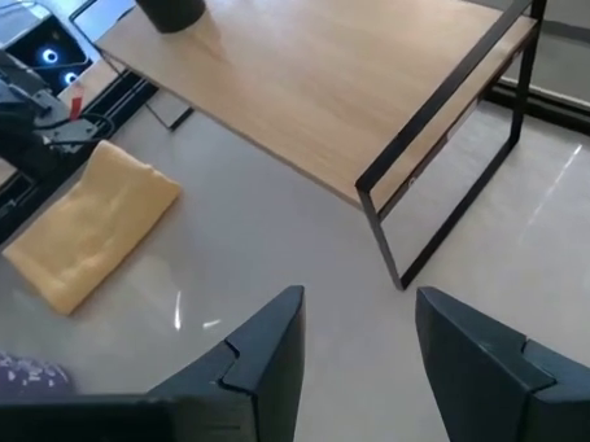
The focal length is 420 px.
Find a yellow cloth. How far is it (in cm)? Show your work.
Position in the image: (75, 244)
Opposite edges: (35, 287), (145, 164)
Size in pixels = sqrt((145 - 35)^2 + (287 - 164)^2) = 165 px
True size: about 18.5 cm
Depth = focal length * true size / size in pixels = 420 * 18.5 / 165 = 47.1 cm
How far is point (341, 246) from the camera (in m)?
0.437
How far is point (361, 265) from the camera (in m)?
0.422
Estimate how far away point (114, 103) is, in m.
0.643
